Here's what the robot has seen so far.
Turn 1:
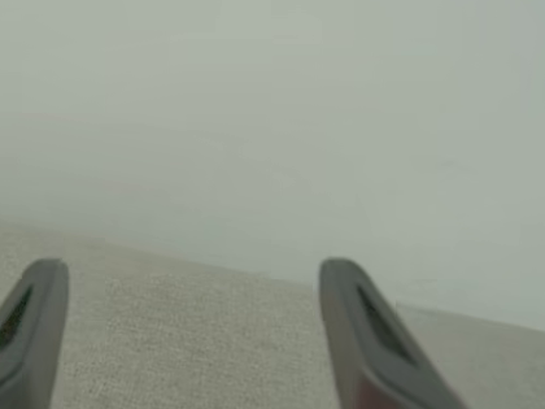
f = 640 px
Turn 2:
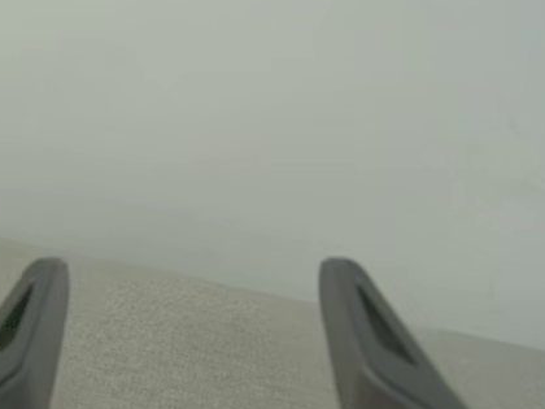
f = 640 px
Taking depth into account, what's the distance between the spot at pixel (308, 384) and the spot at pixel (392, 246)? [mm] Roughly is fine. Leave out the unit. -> 296
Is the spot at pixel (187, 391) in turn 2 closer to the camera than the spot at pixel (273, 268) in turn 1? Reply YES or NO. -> YES
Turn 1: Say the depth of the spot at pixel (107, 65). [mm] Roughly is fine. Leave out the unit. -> 583
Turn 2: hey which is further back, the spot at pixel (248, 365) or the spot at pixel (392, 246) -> spot at pixel (392, 246)
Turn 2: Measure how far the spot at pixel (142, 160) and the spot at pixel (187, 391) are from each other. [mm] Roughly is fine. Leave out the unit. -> 337
